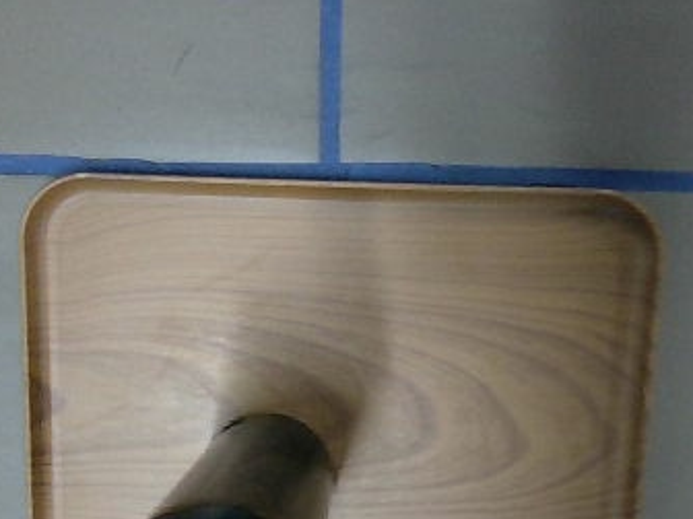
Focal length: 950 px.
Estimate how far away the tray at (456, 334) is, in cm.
48.3
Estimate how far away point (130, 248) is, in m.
0.471
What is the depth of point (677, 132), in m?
0.463
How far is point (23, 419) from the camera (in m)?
0.486
